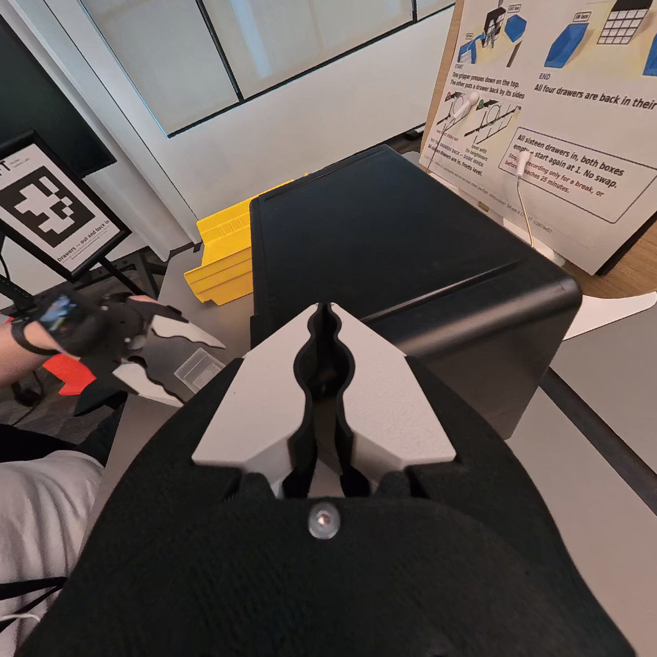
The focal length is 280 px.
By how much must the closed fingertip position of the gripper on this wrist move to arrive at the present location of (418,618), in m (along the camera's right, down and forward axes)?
(0.015, 0.055, -0.114)

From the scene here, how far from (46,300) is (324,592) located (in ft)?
1.208

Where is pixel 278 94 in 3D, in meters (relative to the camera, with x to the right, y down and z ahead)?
(-0.417, -1.947, 2.292)

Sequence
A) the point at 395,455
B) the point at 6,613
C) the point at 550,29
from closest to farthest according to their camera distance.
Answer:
the point at 395,455 < the point at 550,29 < the point at 6,613

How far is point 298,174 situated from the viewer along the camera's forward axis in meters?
2.708

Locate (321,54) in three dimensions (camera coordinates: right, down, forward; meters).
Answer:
(-0.054, -2.229, 2.240)

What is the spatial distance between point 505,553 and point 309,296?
14.2 centimetres

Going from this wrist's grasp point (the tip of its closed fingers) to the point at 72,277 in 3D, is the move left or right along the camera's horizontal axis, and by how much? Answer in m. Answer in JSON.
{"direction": "left", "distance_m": 0.753}

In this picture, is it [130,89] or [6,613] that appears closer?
[6,613]

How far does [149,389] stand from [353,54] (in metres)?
3.007

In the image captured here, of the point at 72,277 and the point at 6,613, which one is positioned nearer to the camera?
the point at 6,613

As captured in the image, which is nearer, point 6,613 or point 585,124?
point 585,124

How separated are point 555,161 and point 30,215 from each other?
3.597 ft

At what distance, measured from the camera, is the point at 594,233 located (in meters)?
0.200

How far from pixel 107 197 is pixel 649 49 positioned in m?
3.068

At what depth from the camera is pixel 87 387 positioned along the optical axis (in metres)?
0.668

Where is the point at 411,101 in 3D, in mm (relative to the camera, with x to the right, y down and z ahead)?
(766, -2089, 2533)

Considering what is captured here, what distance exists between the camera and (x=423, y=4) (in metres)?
2.177

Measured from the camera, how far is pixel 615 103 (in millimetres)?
182

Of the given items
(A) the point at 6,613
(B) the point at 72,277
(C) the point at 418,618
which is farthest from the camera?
(B) the point at 72,277

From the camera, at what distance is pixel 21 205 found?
703 mm

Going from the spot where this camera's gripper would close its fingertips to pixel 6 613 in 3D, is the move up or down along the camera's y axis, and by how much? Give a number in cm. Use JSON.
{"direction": "down", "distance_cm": 32.5}

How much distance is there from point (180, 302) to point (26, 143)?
58.8 cm

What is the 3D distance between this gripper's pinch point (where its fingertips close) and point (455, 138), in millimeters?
308

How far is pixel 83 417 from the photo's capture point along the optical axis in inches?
63.80

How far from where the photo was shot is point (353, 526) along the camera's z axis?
0.162 feet

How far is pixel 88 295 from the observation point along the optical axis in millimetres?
2603
